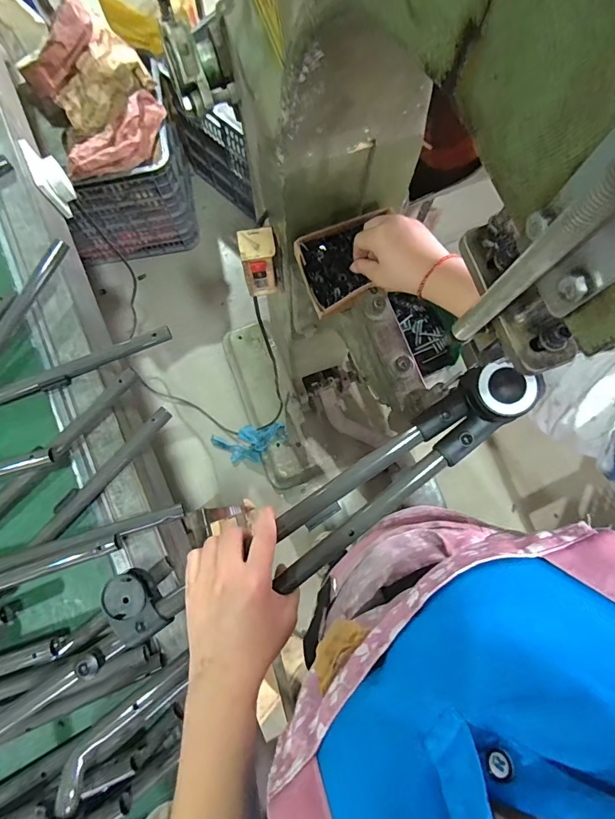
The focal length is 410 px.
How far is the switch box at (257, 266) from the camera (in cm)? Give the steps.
Edge pixels: (254, 228), (267, 295)
True size ≈ 10.2 cm
Apparent size = √((267 − 254)² + (295 − 228)²) = 68 px
Distance from the camera = focal length × true size / apparent size = 410 × 10.2 / 68 = 61.5 cm
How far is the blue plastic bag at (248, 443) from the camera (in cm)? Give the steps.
Edge pixels: (211, 443), (286, 433)
True size ≈ 24.0 cm
Apparent size = √((286 − 211)² + (443 − 433)²) = 76 px
Distance from the camera = focal length × true size / apparent size = 410 × 24.0 / 76 = 129.5 cm
